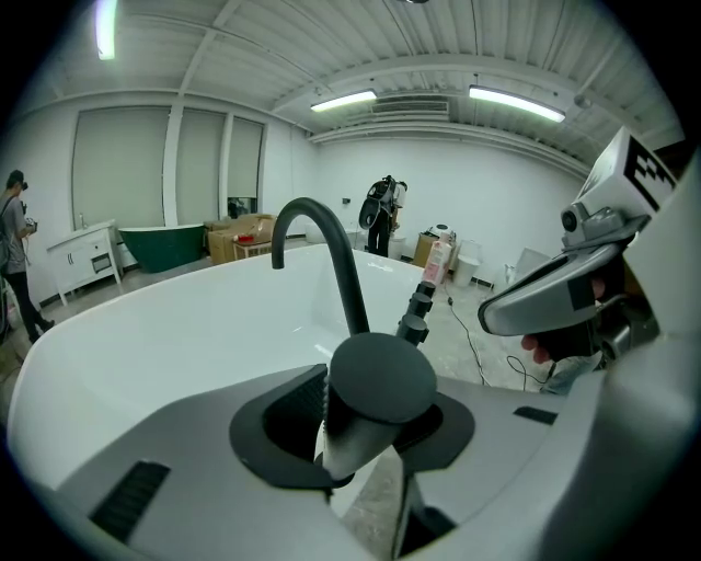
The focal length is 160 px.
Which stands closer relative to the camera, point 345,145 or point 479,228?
point 479,228

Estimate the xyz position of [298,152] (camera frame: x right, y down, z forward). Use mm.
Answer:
(-1247, -3062, 3308)

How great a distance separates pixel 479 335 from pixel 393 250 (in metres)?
2.081

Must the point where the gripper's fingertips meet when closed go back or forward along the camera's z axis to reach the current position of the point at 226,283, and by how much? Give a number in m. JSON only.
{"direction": "forward", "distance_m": 0.466}

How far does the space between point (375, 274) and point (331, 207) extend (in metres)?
3.589

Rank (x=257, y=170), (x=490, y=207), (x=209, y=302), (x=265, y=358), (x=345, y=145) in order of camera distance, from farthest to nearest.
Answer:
(x=345, y=145) > (x=257, y=170) > (x=490, y=207) > (x=265, y=358) > (x=209, y=302)

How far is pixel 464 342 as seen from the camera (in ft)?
3.877

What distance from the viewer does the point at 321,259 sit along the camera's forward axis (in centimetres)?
104.3

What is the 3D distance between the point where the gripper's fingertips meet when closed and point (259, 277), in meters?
0.734

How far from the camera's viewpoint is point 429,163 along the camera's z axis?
100.54 inches

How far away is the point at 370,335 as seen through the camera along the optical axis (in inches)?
3.12

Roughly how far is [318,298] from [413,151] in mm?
3382

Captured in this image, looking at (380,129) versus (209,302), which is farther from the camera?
(380,129)

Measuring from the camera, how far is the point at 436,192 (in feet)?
8.778

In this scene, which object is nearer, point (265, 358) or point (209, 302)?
point (209, 302)

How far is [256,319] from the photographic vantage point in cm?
70.4

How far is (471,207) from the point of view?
95.60 inches

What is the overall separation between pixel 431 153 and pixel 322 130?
2605mm

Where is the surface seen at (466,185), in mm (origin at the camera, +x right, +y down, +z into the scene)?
(2070, -1681, 2357)

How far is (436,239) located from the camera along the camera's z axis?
2.235 m

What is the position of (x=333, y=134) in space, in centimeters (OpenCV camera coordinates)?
(-35.9, -313.7, 286.4)

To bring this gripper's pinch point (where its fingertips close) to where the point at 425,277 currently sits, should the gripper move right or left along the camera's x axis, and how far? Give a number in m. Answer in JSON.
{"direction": "right", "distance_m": 0.251}

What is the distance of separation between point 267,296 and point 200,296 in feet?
0.994

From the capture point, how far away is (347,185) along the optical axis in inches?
140.87

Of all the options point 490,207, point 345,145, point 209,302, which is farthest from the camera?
point 345,145

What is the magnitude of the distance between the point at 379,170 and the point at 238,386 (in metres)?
3.902

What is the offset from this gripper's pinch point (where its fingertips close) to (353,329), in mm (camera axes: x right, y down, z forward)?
(-5, 2, 67)
